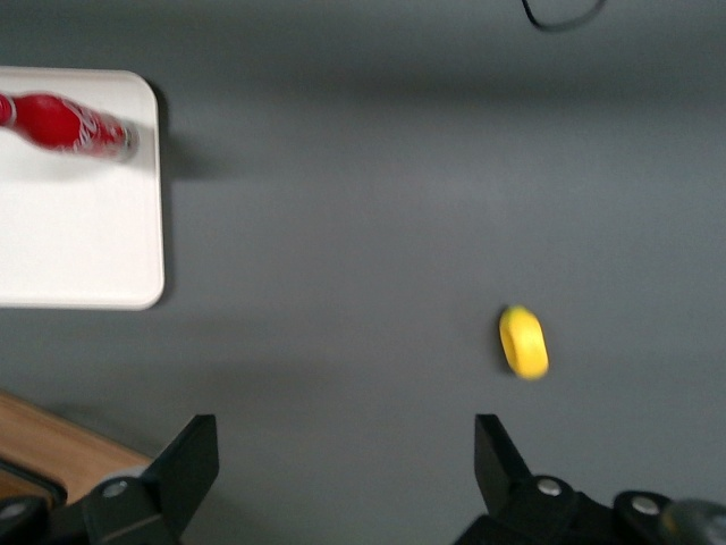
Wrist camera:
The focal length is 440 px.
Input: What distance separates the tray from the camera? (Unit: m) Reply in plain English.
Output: 0.513 meters.
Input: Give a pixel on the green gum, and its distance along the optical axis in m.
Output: I can't spot any green gum.
